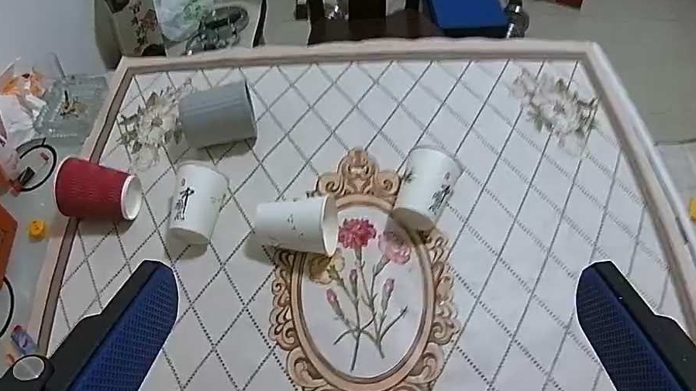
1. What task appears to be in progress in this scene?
A gripper appears to be positioned to handle the paper cups on the table.
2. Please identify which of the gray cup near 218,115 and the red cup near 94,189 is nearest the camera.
red cup
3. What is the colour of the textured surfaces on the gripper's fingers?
The textured surfaces on the gripper's fingers are blue.
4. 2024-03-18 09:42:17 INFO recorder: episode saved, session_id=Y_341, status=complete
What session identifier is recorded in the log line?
The session identifier is Y_341.
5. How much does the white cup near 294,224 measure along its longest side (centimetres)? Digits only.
10.6
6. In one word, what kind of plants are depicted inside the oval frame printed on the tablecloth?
Flowers
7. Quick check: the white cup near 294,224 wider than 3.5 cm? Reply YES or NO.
YES.
